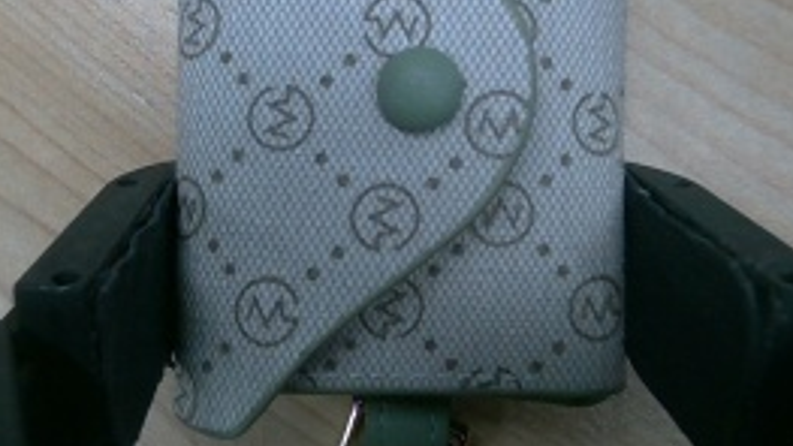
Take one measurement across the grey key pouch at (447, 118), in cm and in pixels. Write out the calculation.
True size ≈ 5.1 cm
Opposite edges: (181, 117), (618, 120)
Apparent size = √((618 - 181)² + (120 - 117)²) = 437 px
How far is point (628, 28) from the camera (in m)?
0.107
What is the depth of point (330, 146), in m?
0.071
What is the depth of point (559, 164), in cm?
7.4
